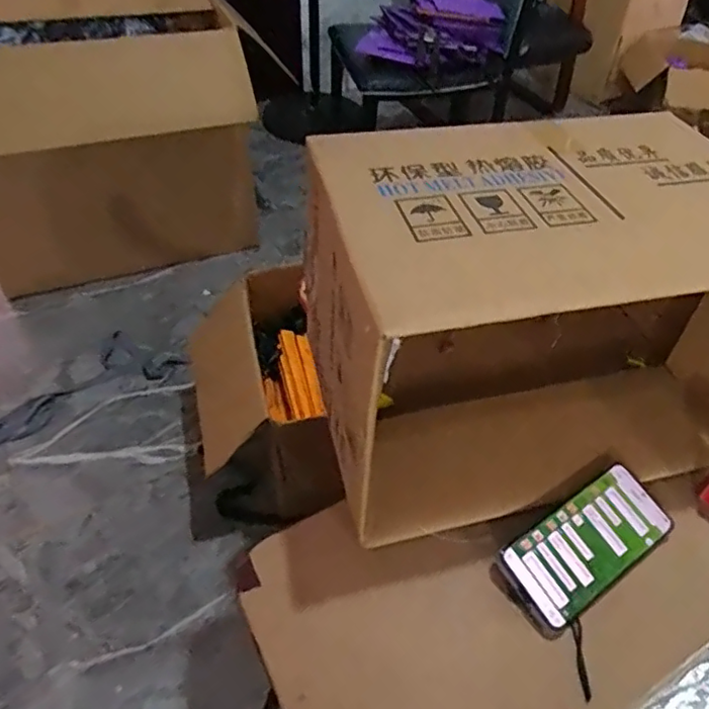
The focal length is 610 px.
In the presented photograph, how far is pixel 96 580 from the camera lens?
1.27m

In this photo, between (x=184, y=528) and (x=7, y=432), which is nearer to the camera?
(x=184, y=528)

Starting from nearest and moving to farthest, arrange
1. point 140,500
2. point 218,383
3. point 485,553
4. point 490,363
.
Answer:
1. point 485,553
2. point 490,363
3. point 140,500
4. point 218,383

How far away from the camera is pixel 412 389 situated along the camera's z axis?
2.239 feet

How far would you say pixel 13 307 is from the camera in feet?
5.52

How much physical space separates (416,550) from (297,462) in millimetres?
857

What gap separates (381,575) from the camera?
1.731 feet

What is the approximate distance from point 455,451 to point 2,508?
115.5 cm

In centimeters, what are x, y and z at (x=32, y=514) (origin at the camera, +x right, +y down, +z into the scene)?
(-66.5, 33.2, 136.4)

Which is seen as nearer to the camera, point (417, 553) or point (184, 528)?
point (417, 553)

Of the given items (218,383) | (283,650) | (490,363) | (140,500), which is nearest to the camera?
(283,650)

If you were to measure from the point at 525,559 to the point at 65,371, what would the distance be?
1.34 metres

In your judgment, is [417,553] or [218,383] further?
[218,383]

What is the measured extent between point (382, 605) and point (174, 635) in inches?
31.79

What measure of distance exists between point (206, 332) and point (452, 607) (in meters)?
1.24

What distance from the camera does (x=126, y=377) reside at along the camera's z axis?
157.4 centimetres

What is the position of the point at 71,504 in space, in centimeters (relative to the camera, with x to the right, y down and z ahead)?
(-59.4, 31.6, 137.7)

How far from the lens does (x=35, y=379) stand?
61.22 inches

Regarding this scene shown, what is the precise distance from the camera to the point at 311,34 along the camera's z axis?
2.31 metres

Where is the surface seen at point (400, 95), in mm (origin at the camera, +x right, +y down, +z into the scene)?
(145, -801, 1857)

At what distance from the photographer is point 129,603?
4.035 feet

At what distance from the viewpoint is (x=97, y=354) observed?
158.3 centimetres

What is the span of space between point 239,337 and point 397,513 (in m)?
1.15
